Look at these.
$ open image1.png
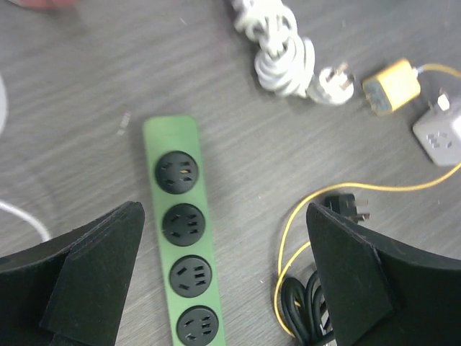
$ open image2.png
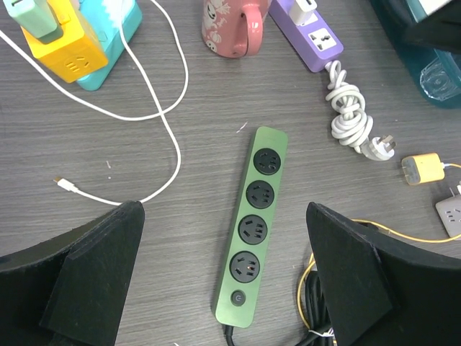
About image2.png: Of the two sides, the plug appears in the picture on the right.
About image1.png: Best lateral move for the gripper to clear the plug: left.
